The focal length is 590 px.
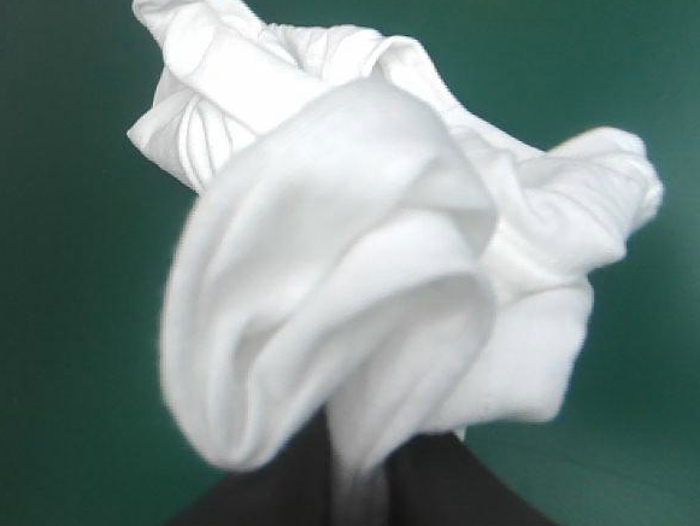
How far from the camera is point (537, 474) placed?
0.805 feet

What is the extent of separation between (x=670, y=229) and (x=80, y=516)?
36.4 cm

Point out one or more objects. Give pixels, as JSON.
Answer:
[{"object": "T-shirt", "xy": [341, 298]}]

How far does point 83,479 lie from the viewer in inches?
14.85

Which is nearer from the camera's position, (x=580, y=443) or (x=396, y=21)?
(x=580, y=443)

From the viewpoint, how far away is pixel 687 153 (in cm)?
22.9

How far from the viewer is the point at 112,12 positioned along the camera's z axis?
420 mm

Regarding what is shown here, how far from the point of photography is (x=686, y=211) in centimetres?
22.7

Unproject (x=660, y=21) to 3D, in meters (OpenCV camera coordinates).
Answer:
(0.125, -0.098, 0.239)

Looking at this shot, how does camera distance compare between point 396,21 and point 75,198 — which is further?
point 75,198

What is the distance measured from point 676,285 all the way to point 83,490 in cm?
35.0

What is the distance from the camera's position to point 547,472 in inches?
9.58

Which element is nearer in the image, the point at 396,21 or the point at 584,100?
the point at 584,100

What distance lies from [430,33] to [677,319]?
17.3cm

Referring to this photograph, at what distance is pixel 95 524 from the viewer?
0.367 meters

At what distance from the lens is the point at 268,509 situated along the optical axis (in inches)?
2.76

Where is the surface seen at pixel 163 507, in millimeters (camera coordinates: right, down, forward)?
(-104, 136, 340)
